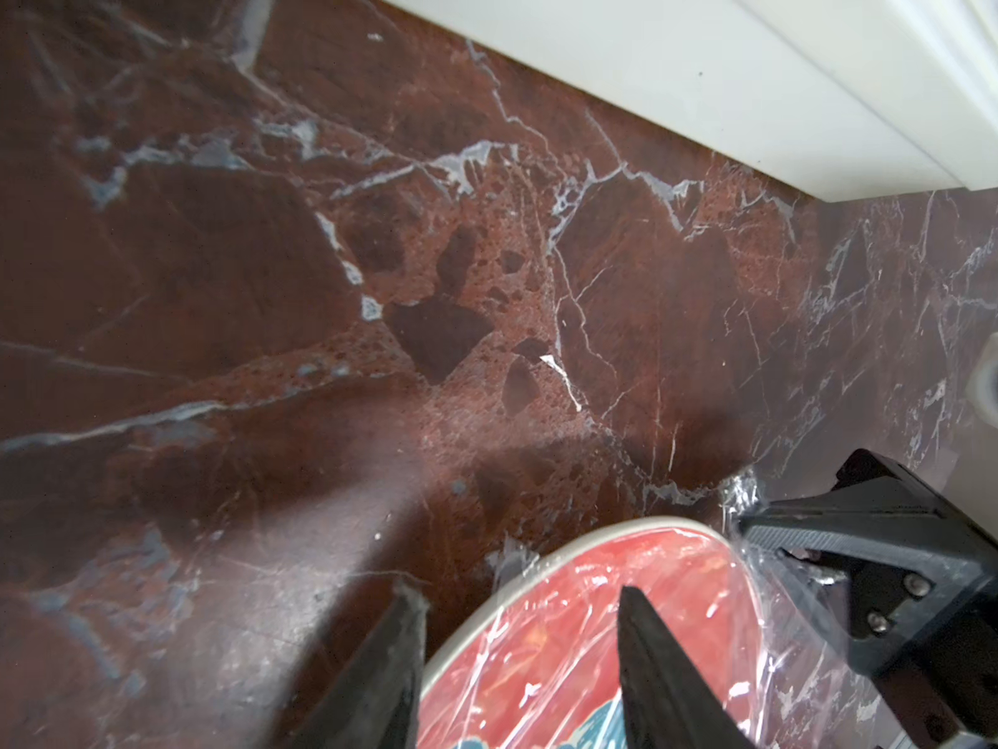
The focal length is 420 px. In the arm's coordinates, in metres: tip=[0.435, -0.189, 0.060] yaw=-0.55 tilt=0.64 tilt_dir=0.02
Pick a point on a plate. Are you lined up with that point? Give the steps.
Plate: pixel (688, 582)
Spot straight below the gripper: (443, 523)
Gap right in the picture: about 0.096 m
Gap up in the picture: about -0.041 m
Picture right, in the arm's axes = (cos(yaw), sin(yaw)) = (cos(-0.55), sin(-0.55)) = (0.853, -0.523)
Picture up, in the arm's axes = (-sin(yaw), cos(yaw)) = (0.523, 0.853)
Move = gap right * picture right + gap up * picture up = 0.096 * (0.853, -0.523) + (-0.041) * (0.523, 0.853) = (0.060, -0.085) m
New position = tip + move = (0.435, -0.189) + (0.060, -0.085) = (0.495, -0.274) m
Distance to move = sqrt(0.060^2 + (-0.085)^2) = 0.104 m
Lined up (within 0.02 m)? 0.104 >= 0.02, so no
